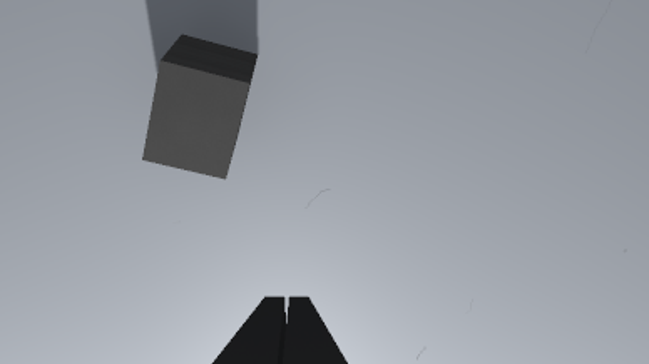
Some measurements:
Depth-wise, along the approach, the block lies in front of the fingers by 8.3 centimetres.
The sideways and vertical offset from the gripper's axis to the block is 3.7 centimetres to the left and 1.9 centimetres up.
